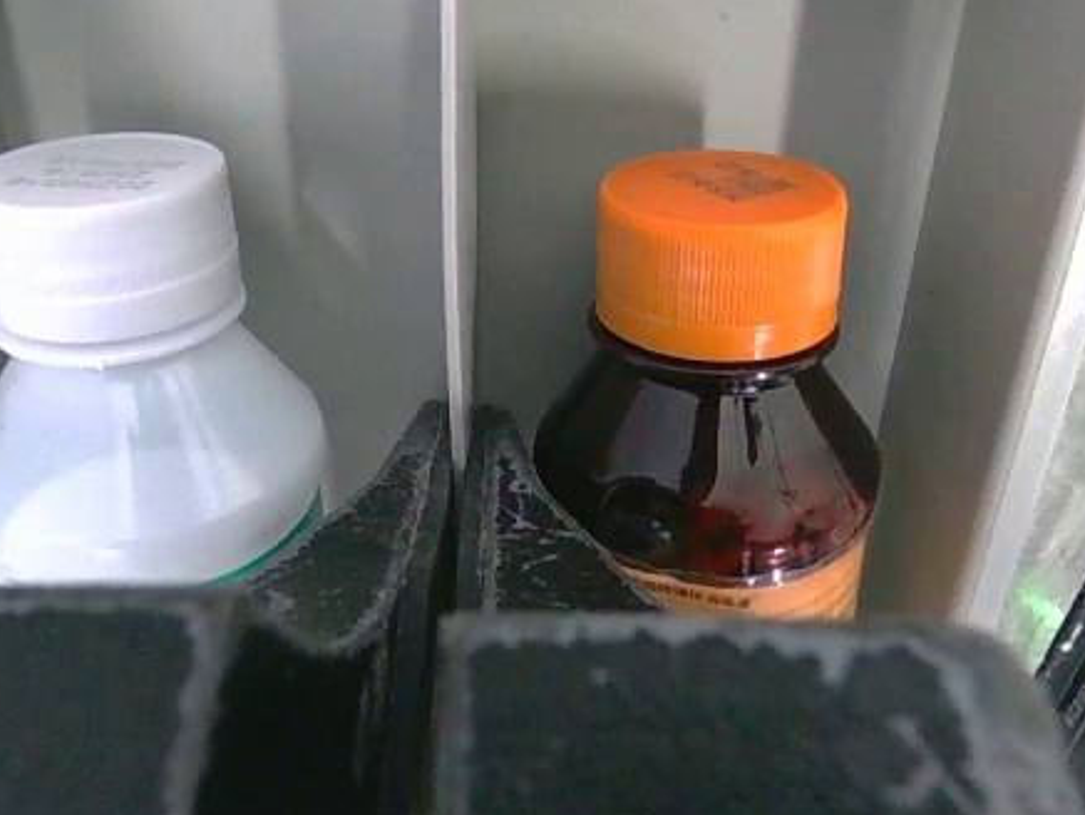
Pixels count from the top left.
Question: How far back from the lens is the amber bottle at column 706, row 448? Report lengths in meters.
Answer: 0.111 meters

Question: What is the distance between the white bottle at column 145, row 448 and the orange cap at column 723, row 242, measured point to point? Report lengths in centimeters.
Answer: 6.6 centimeters

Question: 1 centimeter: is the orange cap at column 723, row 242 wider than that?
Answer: Yes

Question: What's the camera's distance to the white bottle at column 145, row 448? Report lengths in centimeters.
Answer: 10.5 centimeters

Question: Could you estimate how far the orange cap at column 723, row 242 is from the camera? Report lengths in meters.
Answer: 0.102 meters

